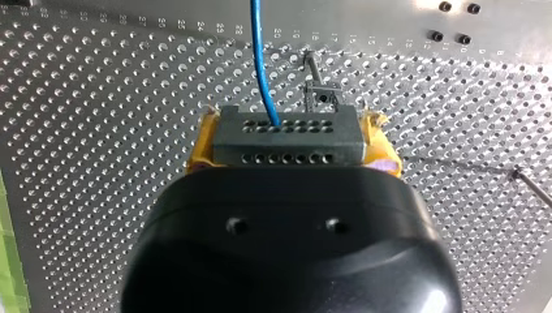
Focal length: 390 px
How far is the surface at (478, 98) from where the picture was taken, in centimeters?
I'd say 44.6cm.
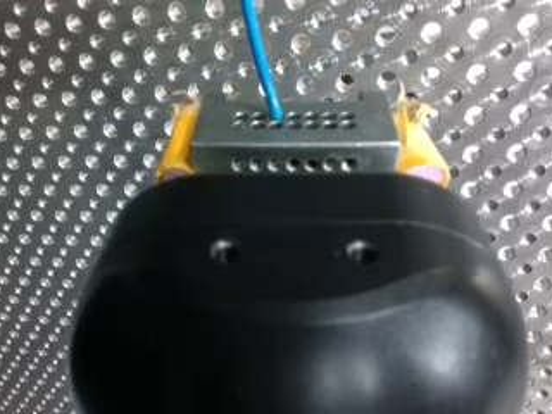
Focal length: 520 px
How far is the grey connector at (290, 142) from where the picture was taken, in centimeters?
I'd say 10.3cm.
